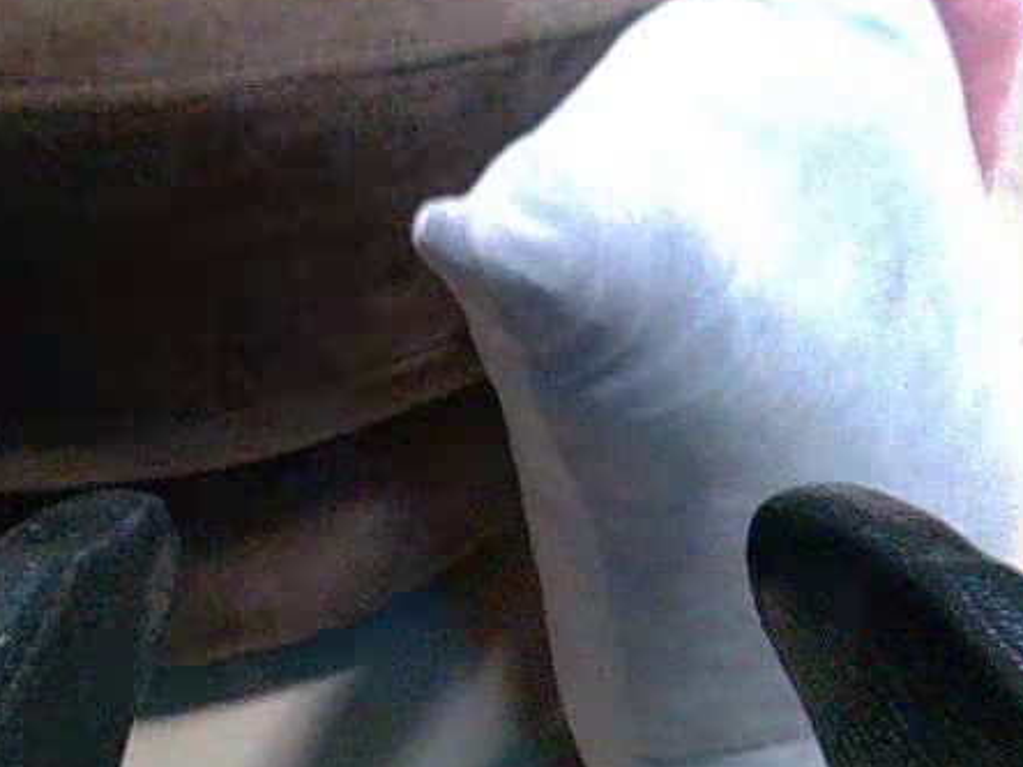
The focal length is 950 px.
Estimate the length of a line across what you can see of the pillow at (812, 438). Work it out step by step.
Actual size ≈ 17.6 cm
Edge pixels: (534, 528), (1016, 373)
Size in pixels = √((1016 − 534)² + (528 − 373)²) = 506 px
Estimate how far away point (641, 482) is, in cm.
27.1
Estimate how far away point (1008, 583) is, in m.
0.073
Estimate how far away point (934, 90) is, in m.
0.313
